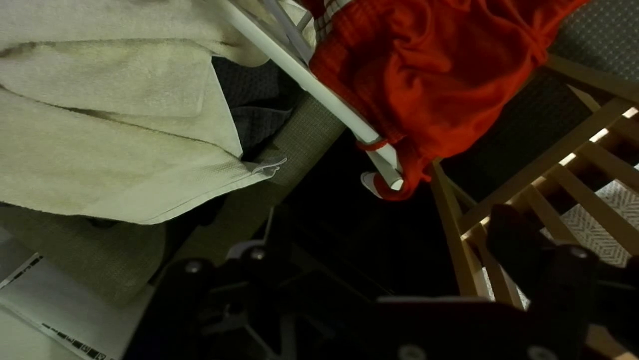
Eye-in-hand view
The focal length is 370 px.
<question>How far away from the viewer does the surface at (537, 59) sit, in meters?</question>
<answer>0.289 m</answer>
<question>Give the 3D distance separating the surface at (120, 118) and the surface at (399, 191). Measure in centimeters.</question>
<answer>44.4 cm</answer>
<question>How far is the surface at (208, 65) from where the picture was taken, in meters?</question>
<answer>0.598 m</answer>
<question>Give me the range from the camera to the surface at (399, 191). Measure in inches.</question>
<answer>13.7 in</answer>
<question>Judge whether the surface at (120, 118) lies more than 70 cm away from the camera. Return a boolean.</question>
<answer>false</answer>
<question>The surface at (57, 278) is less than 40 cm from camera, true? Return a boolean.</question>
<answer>false</answer>
